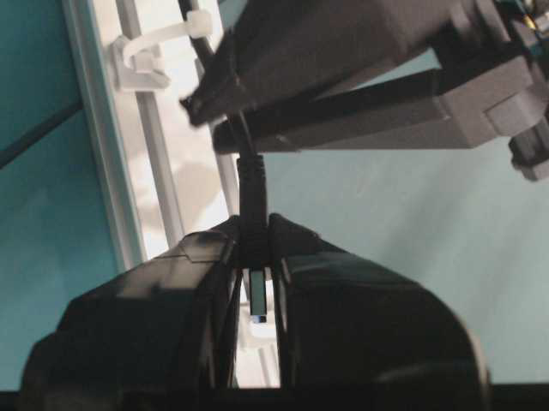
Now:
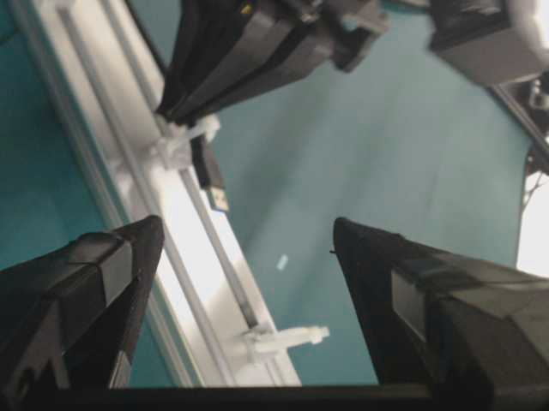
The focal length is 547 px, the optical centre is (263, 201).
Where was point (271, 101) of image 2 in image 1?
[390, 212]
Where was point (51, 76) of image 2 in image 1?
[113, 189]
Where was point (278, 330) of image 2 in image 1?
out of view
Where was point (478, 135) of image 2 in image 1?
out of view
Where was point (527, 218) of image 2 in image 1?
out of view
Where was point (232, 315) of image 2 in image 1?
out of view
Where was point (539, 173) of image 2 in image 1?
out of view
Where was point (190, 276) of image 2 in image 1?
out of view
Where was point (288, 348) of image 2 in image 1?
out of view
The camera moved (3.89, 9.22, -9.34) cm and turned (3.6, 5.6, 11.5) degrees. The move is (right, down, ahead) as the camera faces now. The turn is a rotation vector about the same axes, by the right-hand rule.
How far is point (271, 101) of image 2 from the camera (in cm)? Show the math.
Match in image 1: (390, 212)
Lens distortion: small
Without the rotation = (390, 212) rotated by (-3.6, -5.6, -11.5) degrees = (338, 226)
Disparity in y = 226 - 101 = 125 px
Pixels from centre = 226 - 201 = 25 px
Depth = (focal length * move down - pixels from centre * move ahead) / disparity = (547 * 9.22 - 25 * (-9.34)) / 125 = (5043.34 - (-233.5)) / 125 = 5276.84 / 125 = 42.2 cm
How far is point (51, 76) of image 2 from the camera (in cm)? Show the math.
Match in image 1: (113, 189)
Lens distortion: small
Without the rotation = (113, 189) rotated by (-3.6, -5.6, -11.5) degrees = (58, 260)
Disparity in y = 260 - 76 = 184 px
Pixels from centre = 260 - 201 = 59 px
Depth = (focal length * move down - pixels from centre * move ahead) / disparity = (547 * 9.22 - 59 * (-9.34)) / 184 = (5043.34 - (-551.06)) / 184 = 5594.4 / 184 = 30.4 cm
